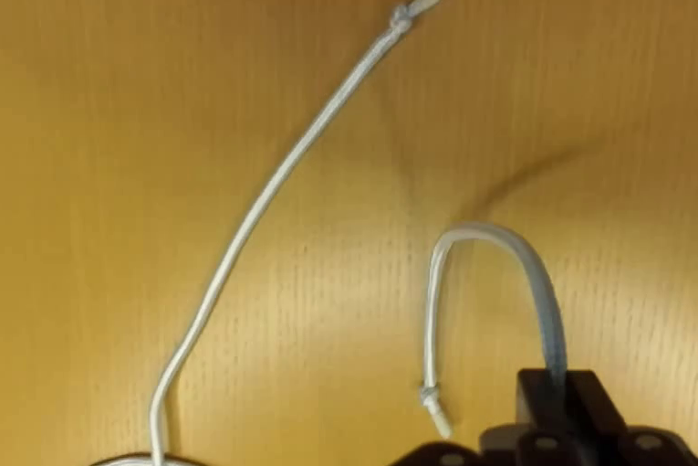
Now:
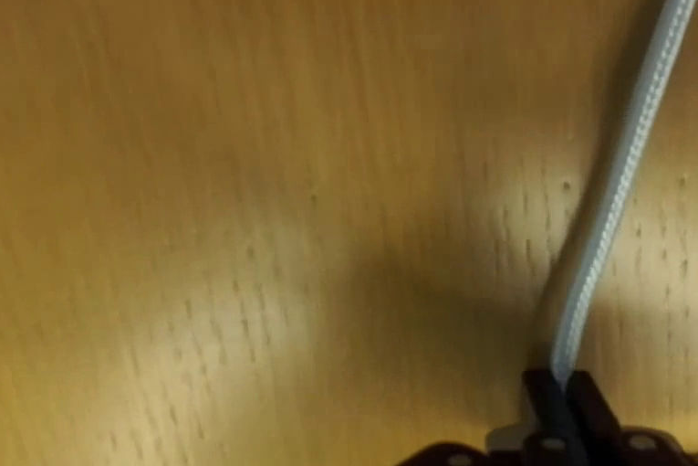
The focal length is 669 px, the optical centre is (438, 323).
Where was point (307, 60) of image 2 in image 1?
[81, 222]
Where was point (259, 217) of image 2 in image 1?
[54, 280]
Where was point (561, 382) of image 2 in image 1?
on the gripper
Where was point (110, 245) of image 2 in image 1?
out of view
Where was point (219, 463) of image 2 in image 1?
[24, 384]
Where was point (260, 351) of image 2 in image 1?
[48, 337]
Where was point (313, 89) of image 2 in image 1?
[82, 233]
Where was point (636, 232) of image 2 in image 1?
[219, 324]
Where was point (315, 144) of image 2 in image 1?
[81, 255]
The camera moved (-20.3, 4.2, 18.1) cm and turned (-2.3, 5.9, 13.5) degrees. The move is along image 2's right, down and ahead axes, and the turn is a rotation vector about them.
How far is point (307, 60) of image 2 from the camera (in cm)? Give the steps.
In image 1: (81, 222)
Lens distortion: small
With the camera's turn undone = (81, 222) rotated by (2.3, -5.9, -13.5) degrees = (-33, 288)
Parallax in x = -33 − 307 = -340 px
Pixels from centre = -33 − 438 = -471 px
Depth = (focal length × move right − pixels from centre × move ahead) / parallax = (669 × (-20.3) − (-471) × 18.1) / (-340) = (-13580.7 − (-8525.1)) / (-340) = -5055.6 / (-340) = 14.9 cm
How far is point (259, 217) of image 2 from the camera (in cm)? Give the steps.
In image 1: (54, 280)
Lens distortion: small
With the camera's turn undone = (54, 280) rotated by (2.3, -5.9, -13.5) degrees = (-46, 355)
Parallax in x = -46 − 259 = -305 px
Pixels from centre = -46 − 438 = -484 px
Depth = (focal length × move right − pixels from centre × move ahead) / parallax = (669 × (-20.3) − (-484) × 18.1) / (-305) = (-13580.7 − (-8760.4)) / (-305) = -4820.3 / (-305) = 15.8 cm
